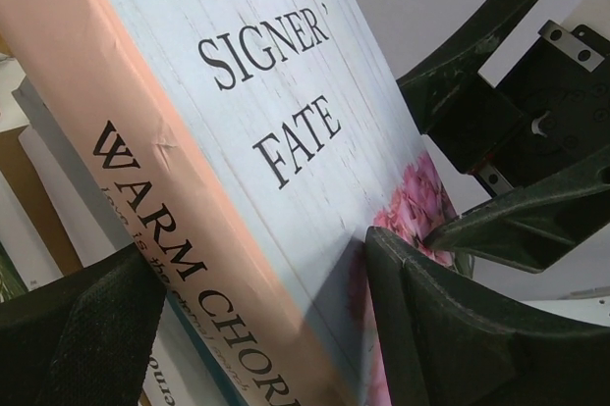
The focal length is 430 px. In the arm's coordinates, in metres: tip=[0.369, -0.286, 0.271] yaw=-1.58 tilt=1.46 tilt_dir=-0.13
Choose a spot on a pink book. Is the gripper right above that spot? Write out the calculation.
Pink book: pixel (194, 45)
Going straight down, the gripper lands at: (268, 235)
Offset right in the image ≈ -0.057 m
Offset up in the image ≈ 0.026 m
Image right, in the arm's axes = (cos(yaw), sin(yaw)) = (cos(-1.58), sin(-1.58)) = (-0.009, -1.000)
Image up, in the arm's axes = (-sin(yaw), cos(yaw)) = (1.000, -0.009)
Move = offset right × image right + offset up × image up = -0.057 × (-0.009, -1.000) + 0.026 × (1.000, -0.009) = (0.027, 0.057) m
Goal = tip + move = (0.369, -0.286) + (0.027, 0.057) = (0.396, -0.229) m
Length of the move = √(0.027² + 0.057²) = 0.063 m
Lined up (within 0.02 m)? 0.063 ≥ 0.02, so no
